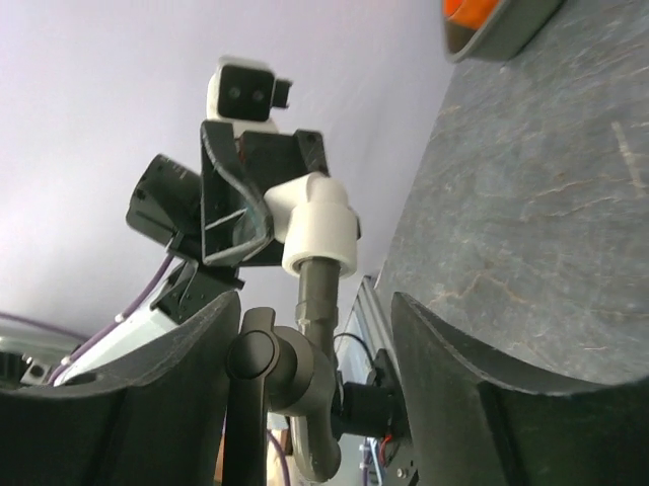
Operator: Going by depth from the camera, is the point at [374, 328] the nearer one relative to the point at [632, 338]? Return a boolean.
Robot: false
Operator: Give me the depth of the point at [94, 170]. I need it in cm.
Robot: approximately 66.7 cm
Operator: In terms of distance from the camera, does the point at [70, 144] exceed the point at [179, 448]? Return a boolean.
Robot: true
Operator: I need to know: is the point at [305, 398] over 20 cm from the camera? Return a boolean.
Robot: false
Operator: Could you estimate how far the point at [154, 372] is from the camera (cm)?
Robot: approximately 7.6 cm
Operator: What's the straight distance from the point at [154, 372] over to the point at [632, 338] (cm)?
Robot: approximately 26.5 cm
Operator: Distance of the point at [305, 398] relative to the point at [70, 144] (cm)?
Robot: approximately 69.0 cm
